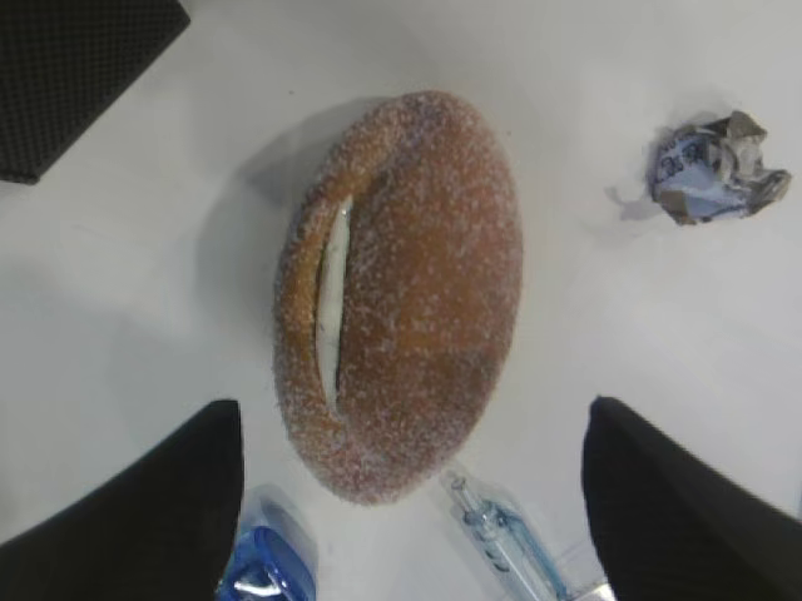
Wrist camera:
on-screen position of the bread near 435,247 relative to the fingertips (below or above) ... Above.
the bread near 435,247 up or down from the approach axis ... Up.
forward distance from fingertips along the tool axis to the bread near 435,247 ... 1.1in.
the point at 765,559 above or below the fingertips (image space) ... Below.
